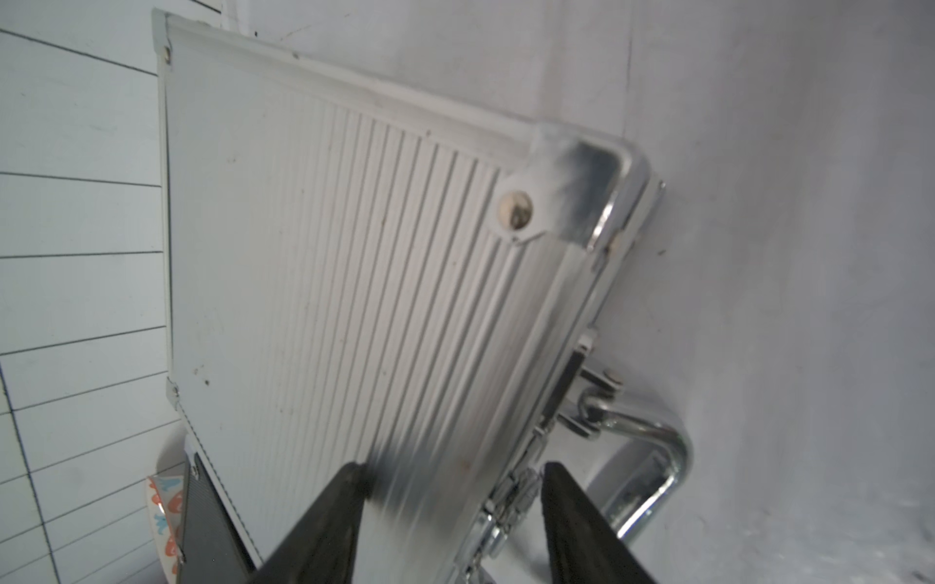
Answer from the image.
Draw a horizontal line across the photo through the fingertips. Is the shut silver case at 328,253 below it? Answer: No.
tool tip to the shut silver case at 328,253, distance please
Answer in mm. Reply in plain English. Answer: About 71 millimeters from the shut silver case at 328,253.
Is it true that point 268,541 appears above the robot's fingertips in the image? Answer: No.
